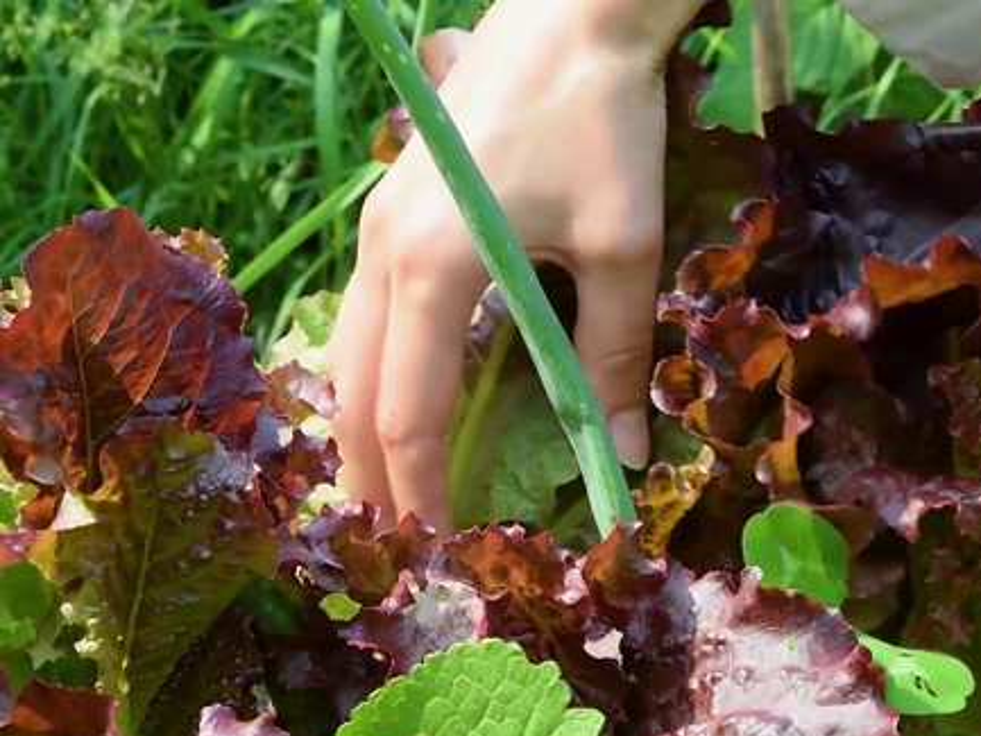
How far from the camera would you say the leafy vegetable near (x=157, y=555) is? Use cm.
75.4 centimetres
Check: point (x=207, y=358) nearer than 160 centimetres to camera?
yes
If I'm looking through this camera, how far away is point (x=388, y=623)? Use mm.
748 millimetres
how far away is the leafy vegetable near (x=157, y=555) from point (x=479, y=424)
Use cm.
17.0 centimetres
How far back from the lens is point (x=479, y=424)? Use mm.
901 millimetres
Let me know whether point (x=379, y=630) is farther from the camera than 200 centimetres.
no
